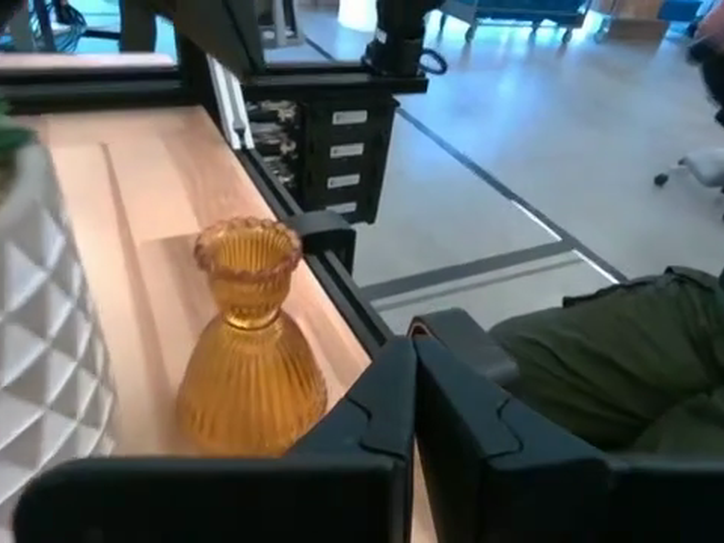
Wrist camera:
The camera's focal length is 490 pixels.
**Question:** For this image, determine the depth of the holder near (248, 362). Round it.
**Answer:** 0.2 m

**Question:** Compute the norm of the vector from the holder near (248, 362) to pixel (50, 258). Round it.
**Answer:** 0.1 m

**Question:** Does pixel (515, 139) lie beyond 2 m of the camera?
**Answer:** yes

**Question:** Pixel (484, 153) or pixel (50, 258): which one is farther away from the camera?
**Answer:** pixel (484, 153)

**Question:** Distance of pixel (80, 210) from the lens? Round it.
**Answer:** 0.4 m

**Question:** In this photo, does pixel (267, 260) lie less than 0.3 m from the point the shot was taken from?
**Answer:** yes

